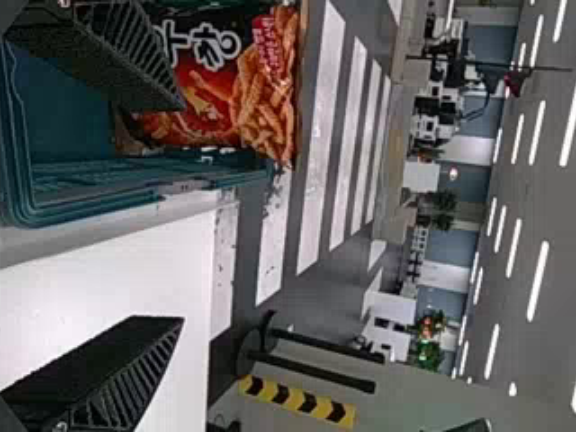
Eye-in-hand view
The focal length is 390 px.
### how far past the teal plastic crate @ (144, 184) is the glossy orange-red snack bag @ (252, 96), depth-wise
Roughly 0.09 m.

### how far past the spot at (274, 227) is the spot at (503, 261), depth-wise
Roughly 5.98 m.

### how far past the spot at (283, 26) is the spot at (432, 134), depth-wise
Roughly 8.14 m.

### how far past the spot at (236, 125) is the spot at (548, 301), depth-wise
Roughly 4.59 m.

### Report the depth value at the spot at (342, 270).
Roughly 5.03 m from the viewpoint.

